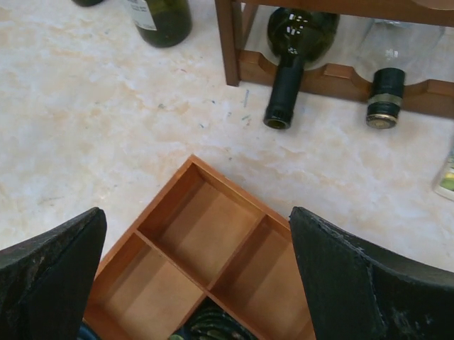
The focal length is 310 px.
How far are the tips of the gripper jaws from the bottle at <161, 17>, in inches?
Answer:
11.5in, roughly.
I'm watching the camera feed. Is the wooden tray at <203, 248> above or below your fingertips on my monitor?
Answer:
The wooden tray at <203, 248> appears below the fingertips in the picture.
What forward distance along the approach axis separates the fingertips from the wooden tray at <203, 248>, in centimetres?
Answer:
I'd say 5.9cm.
